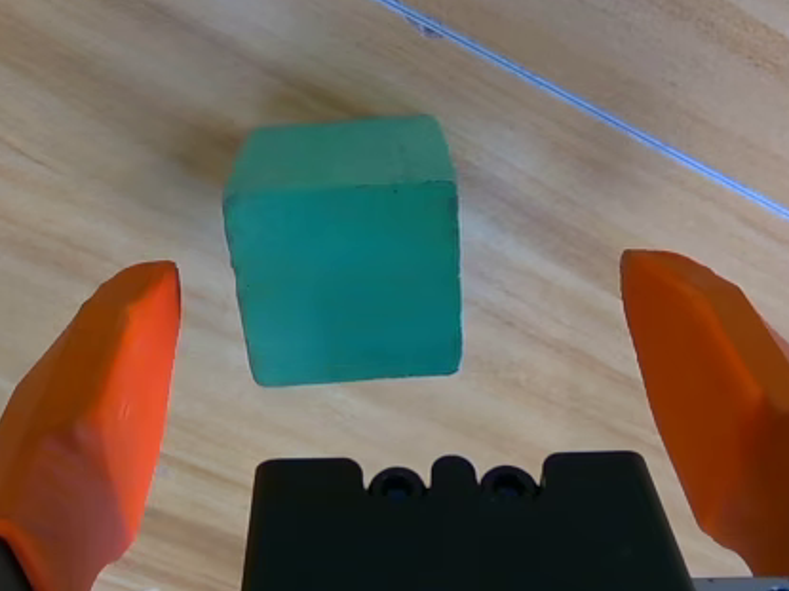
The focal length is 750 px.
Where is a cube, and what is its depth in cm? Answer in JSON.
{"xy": [345, 251], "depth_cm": 13.2}
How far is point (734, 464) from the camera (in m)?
0.101
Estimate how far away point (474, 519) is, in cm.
7.2
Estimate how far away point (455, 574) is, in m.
0.066
